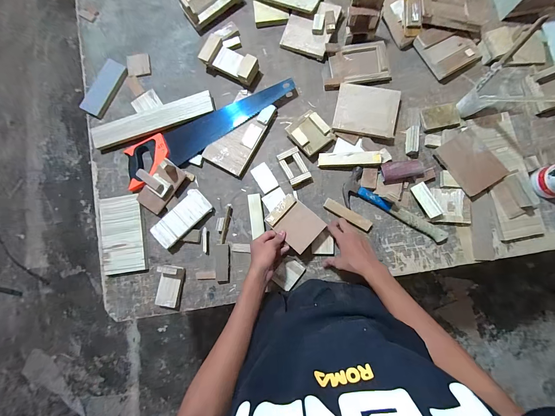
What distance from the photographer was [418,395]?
23.4cm

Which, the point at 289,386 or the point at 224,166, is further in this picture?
the point at 224,166

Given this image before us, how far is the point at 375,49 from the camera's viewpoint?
68.2 cm

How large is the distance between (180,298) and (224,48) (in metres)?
0.703

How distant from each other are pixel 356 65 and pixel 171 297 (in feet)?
2.638

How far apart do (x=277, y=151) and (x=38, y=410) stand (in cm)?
229.2

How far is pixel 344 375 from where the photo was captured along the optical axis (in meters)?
0.272

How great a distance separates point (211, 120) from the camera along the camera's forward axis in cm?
69.1

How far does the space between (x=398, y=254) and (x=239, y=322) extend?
17.33 inches

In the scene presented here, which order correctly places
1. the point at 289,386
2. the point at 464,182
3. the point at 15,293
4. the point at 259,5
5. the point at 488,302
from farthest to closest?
1. the point at 15,293
2. the point at 488,302
3. the point at 259,5
4. the point at 464,182
5. the point at 289,386

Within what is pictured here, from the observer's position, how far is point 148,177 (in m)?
0.633

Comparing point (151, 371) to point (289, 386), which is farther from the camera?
point (151, 371)

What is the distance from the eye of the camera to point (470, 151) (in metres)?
0.615

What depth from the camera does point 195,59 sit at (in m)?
0.729

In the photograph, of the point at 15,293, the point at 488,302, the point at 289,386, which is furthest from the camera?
the point at 15,293

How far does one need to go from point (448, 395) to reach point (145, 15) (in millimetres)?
1096

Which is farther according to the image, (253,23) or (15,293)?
(15,293)

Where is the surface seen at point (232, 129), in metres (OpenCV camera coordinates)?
(-0.125, -0.220, 0.688)

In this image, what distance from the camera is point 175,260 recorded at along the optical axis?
2.233ft

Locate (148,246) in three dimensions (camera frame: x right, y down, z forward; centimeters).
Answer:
(-35.7, 10.7, 68.2)

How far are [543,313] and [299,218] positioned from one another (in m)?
1.708

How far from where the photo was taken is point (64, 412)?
1.619 m

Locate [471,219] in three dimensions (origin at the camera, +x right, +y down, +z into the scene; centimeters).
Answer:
(50.2, 3.0, 63.4)
